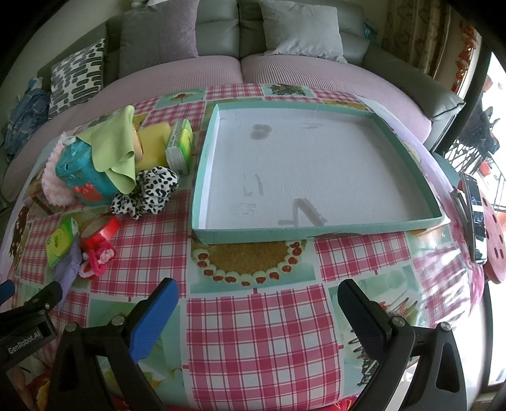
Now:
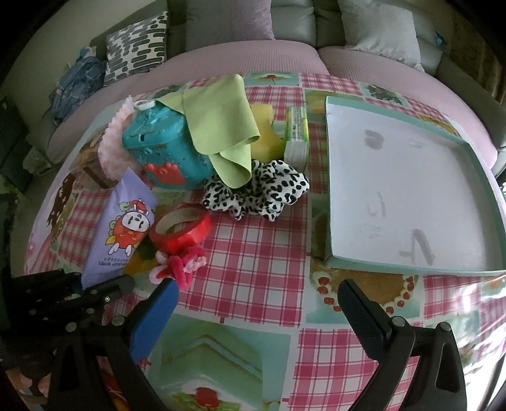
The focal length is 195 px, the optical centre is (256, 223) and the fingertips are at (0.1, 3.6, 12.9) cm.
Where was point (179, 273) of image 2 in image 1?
[93, 264]
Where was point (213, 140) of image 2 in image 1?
[106, 160]
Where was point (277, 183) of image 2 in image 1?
[150, 183]
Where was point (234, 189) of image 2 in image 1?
[129, 195]
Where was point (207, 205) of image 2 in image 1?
[113, 210]
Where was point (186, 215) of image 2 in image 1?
[101, 221]
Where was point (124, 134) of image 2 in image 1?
[56, 166]
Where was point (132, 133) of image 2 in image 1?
[61, 164]
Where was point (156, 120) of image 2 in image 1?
[75, 152]
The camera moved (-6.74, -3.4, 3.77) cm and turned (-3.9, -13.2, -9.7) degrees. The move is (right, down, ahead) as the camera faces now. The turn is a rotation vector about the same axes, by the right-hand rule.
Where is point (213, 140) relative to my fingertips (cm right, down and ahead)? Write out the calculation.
Match in image 1: (106, 160)
Lens distortion: too large to triangulate
Depth by eye ≈ 12.4 cm
Right of the camera ≈ -3.0 cm
Down from the camera ≈ -5.7 cm
Offset = (right, down, depth) - fingertips = (-3.0, -5.7, 12.4) - (0.1, 3.6, 12.9) = (-3.1, -9.3, -0.5) cm
If I closed now, would that point be between the fingertips? no
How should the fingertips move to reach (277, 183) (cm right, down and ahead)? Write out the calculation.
Match in image 1: (150, 183)
Lens distortion: too large to triangulate
Depth by eye ≈ 13.9 cm
Right of the camera = (x - centre x) * depth / focal length = (277 - 256) * 13.9 / 195 = 1.5 cm
Down from the camera = (y - centre y) * depth / focal length = (183 - 223) * 13.9 / 195 = -2.9 cm
Offset = (right, down, depth) - fingertips = (1.5, -2.9, 13.9) - (0.1, 3.6, 12.9) = (1.4, -6.5, 1.0) cm
If I closed now, would that point be between the fingertips? no
